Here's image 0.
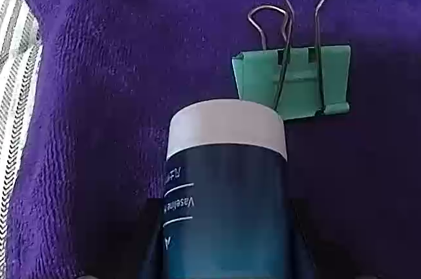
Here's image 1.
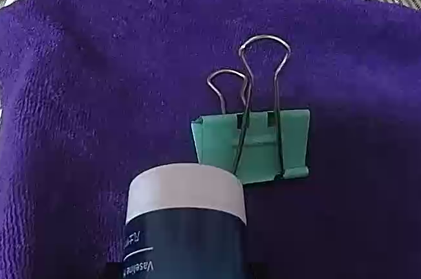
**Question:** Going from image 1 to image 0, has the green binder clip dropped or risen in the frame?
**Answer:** Risen

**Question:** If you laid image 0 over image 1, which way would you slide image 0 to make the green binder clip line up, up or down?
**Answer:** Down

